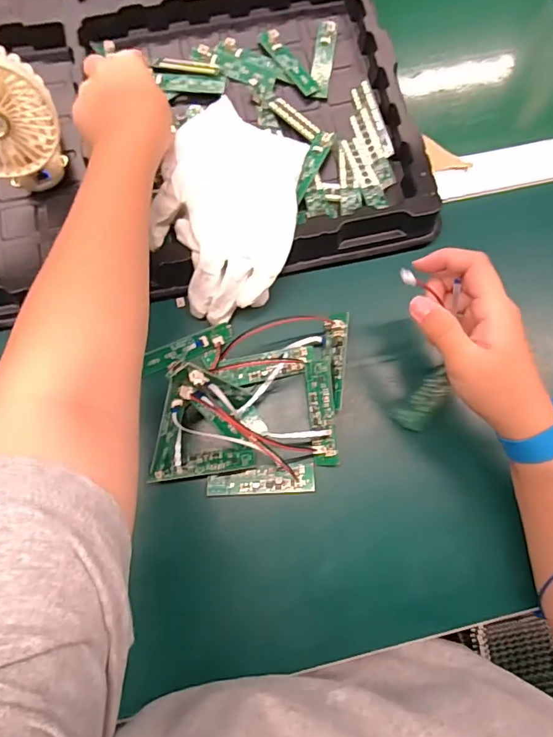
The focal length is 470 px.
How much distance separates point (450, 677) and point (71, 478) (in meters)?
0.276

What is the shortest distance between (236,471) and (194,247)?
17.8cm

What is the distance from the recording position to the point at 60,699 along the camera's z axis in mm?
163

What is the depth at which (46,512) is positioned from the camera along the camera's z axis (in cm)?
18.9

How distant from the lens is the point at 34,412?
0.222 metres

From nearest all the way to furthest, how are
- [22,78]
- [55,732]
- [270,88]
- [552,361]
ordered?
[55,732], [22,78], [552,361], [270,88]

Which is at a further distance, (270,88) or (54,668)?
(270,88)

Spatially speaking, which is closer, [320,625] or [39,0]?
[320,625]

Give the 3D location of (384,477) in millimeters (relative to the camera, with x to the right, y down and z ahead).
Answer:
(87, 87, 367)

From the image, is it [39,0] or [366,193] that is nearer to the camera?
[366,193]

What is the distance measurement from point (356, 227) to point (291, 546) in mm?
263

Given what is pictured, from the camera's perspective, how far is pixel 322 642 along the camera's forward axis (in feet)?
1.117

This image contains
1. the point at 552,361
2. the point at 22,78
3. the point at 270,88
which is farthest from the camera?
the point at 270,88

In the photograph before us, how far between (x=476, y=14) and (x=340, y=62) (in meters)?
0.922

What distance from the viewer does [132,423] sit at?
26.5cm

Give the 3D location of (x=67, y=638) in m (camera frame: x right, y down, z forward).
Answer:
(-0.076, 0.098, 0.168)

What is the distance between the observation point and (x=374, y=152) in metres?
0.422

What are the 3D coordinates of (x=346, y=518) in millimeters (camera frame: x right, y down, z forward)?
(56, 120, 365)

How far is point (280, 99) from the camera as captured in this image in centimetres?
44.2

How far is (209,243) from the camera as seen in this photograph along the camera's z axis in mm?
368

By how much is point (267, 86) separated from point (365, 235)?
18.3 cm

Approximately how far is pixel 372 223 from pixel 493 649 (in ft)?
2.655

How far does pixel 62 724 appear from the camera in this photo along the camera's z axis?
156mm
